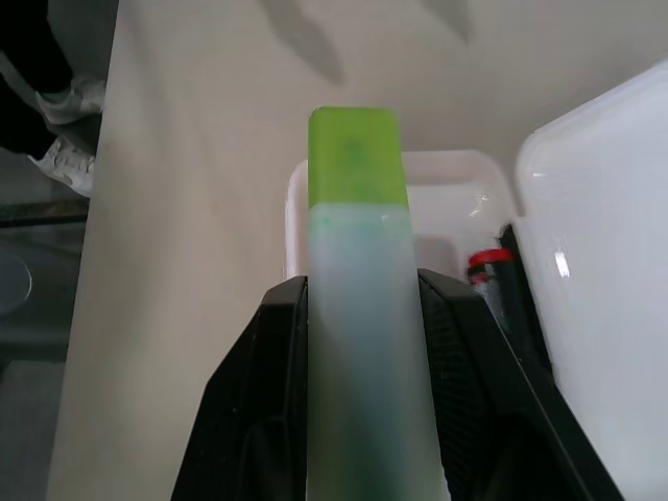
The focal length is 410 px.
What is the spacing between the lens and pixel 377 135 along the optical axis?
0.10 m

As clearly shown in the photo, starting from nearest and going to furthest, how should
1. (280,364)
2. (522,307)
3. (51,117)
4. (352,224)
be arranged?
1. (280,364)
2. (352,224)
3. (522,307)
4. (51,117)

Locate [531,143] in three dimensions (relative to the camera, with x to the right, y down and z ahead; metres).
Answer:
(0.095, -0.050, 0.190)

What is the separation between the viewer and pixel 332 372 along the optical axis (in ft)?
0.26

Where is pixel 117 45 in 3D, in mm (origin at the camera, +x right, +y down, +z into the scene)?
(-112, -110, 217)

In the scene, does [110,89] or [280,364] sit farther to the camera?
[110,89]

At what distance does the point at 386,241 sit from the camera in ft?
0.30

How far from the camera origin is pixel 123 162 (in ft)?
0.64

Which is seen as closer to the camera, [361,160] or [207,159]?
[361,160]

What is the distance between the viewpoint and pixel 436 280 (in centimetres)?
8.7

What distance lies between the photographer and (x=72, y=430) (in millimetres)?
149

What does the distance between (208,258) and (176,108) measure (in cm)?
8.3

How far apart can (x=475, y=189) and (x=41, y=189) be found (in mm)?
1021

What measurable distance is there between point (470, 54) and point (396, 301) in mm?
198

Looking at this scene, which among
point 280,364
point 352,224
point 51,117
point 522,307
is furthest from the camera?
point 51,117

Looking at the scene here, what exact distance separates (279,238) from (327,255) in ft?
0.30

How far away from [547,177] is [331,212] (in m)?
0.13

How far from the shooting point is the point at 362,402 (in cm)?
7.7

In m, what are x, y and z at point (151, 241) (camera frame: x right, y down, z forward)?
(-0.077, -0.004, 0.180)

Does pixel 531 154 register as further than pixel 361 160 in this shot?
Yes

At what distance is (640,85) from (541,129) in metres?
0.04

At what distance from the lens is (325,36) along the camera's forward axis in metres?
0.23

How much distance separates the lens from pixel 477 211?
18.6 centimetres
